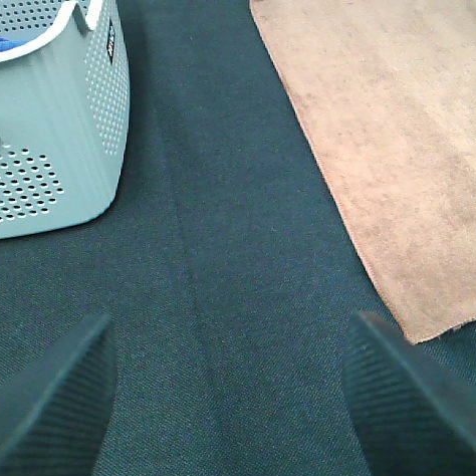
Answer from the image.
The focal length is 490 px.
I want to touch the basket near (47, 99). How should I move, in my own frame, in cm? Roughly is fine. Return JSON. Use signs: + is right and down and forward.
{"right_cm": -13, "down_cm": -2, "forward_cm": 28}
